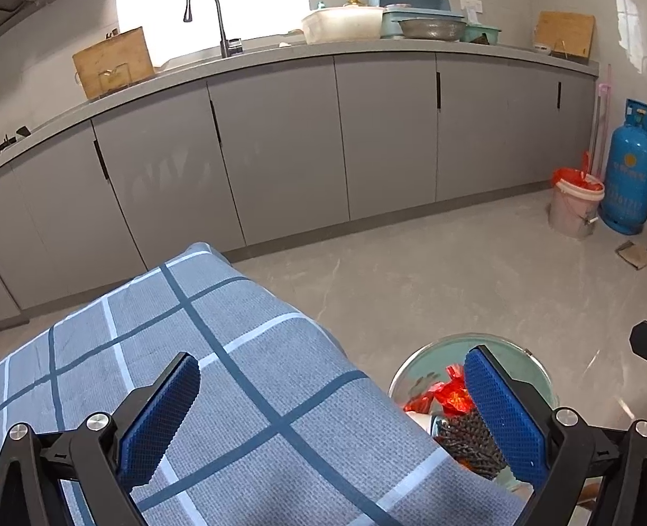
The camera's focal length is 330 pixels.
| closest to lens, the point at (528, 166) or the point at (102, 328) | The point at (102, 328) |
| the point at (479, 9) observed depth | 136.4 cm |
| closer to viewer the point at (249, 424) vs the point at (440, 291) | The point at (249, 424) |
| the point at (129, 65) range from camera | 105.1 cm |
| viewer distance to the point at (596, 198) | 99.6 cm |
